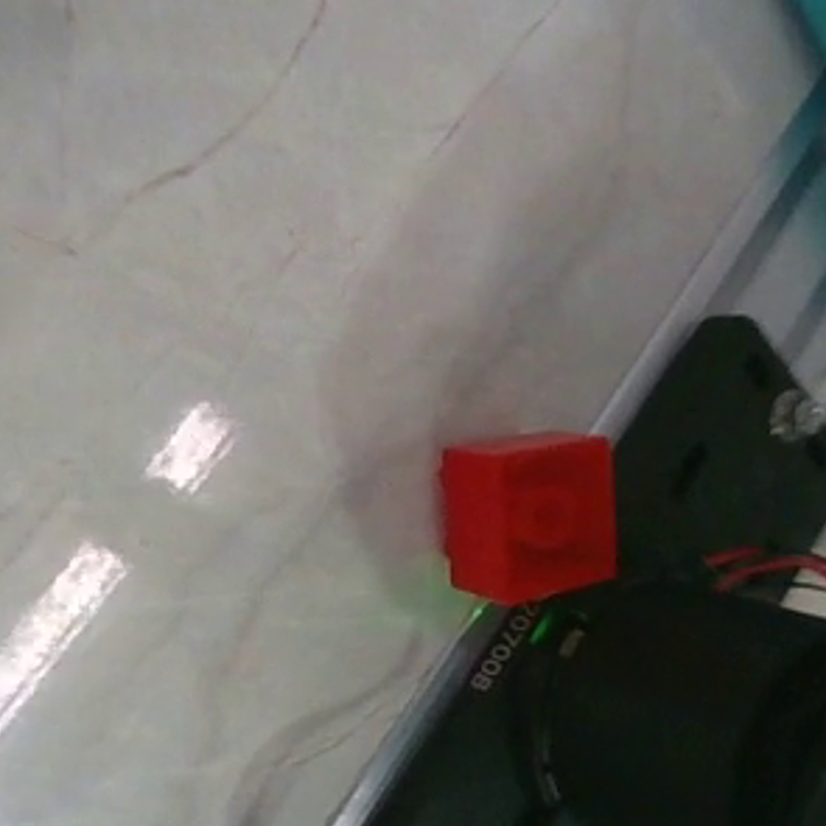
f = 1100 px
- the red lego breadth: 37 millimetres
